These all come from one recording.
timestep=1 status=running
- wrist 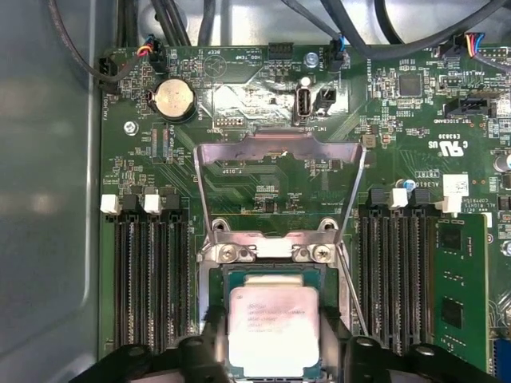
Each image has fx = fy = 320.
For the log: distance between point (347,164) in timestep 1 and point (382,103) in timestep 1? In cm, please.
3.7
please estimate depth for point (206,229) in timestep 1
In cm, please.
16.2
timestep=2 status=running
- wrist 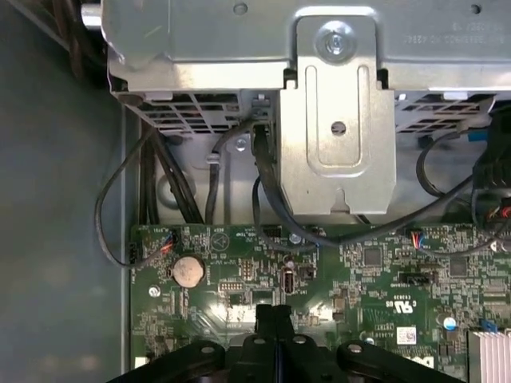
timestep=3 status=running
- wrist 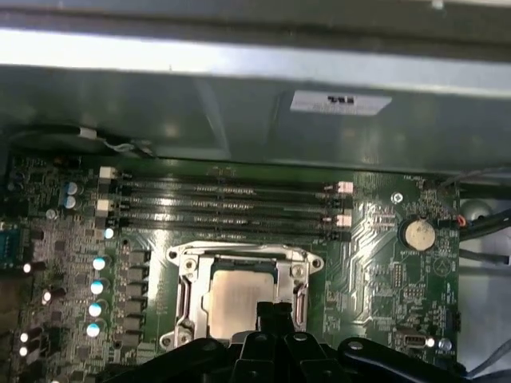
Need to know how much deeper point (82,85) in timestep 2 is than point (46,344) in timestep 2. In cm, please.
3.1
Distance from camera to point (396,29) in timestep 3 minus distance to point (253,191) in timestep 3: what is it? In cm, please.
-14.6
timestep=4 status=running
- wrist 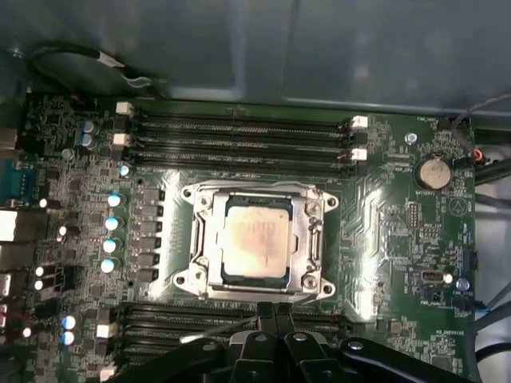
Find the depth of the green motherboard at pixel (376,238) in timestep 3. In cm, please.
21.0
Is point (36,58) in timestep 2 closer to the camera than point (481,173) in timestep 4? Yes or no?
Yes
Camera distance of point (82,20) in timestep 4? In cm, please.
14.0
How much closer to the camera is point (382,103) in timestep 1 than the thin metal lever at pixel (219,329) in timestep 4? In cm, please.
2.6
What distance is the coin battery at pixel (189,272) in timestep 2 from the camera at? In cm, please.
20.5
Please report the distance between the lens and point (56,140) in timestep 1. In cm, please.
13.3
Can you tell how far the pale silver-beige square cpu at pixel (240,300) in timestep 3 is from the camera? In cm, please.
19.8
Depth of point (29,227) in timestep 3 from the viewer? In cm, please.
20.6
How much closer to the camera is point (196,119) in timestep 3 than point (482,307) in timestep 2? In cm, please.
8.0
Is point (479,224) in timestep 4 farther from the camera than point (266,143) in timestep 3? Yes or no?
Yes
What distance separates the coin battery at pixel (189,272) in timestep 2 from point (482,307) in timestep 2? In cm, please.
19.7
